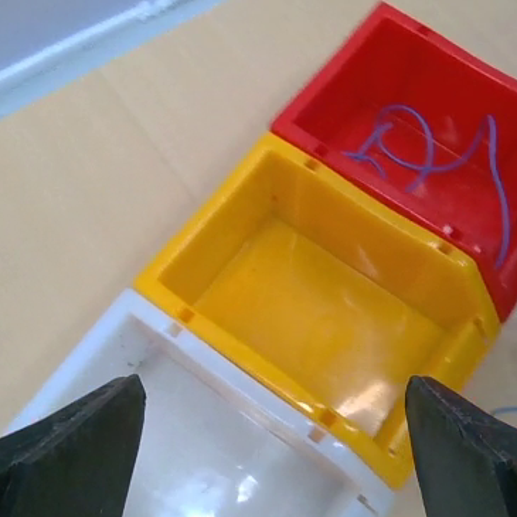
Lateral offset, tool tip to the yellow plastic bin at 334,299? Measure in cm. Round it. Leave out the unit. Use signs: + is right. 3
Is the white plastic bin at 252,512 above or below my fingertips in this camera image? below
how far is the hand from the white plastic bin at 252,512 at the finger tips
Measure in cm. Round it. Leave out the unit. 21
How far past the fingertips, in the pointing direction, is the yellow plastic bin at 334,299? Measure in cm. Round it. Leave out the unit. 16
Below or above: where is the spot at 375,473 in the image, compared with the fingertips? below
